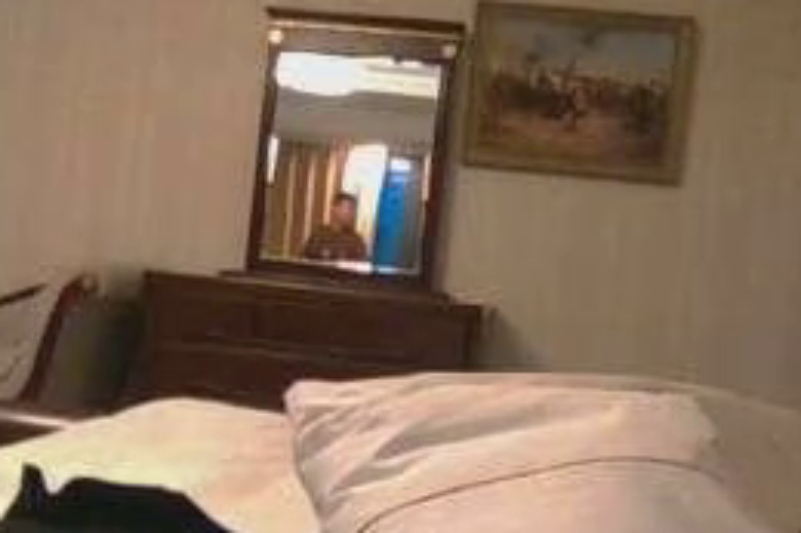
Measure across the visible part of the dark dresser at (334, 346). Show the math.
True size ≈ 108.1 cm
Edges: (146, 333), (475, 356)
Apparent size = √((475 - 146)² + (356 - 333)²) = 330 px
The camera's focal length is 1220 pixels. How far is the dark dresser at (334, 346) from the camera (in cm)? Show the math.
Depth = focal length · true size / apparent size = 1220 · 108.1 / 330 = 399.6 cm
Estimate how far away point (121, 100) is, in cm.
444.4
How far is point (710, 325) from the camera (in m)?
4.278
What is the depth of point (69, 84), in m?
4.457
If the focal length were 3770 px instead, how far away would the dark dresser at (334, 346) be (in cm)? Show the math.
Depth = focal length · true size / apparent size = 3770 · 108.1 / 330 = 1235.0 cm
